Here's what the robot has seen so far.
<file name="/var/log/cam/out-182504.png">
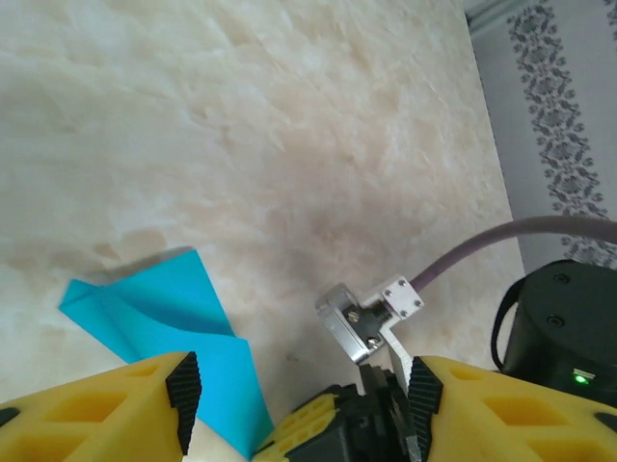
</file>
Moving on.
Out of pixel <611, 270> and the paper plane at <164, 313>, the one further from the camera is the paper plane at <164, 313>.
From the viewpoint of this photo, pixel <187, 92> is 10.3 inches away.
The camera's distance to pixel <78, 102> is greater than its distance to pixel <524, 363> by 1.6 inches.
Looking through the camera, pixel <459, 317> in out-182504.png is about 17.2 inches away.
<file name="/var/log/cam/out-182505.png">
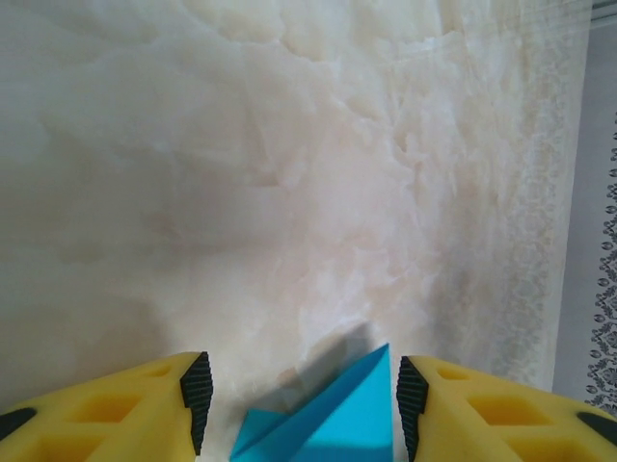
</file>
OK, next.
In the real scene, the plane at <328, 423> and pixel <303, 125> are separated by 4.1 inches, point to point.
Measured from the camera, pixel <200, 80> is 3.9 inches away.
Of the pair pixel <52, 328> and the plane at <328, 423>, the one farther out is the plane at <328, 423>.
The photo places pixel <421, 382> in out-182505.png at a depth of 3.1 inches.
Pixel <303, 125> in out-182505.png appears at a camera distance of 5.1 inches.
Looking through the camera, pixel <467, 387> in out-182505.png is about 2.8 inches away.
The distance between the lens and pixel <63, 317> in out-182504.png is 7.4 inches.
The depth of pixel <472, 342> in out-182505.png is 11.1 inches.
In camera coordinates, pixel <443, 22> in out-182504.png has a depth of 23.5 inches.
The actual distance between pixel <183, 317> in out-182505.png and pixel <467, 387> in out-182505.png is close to 2.8 inches.
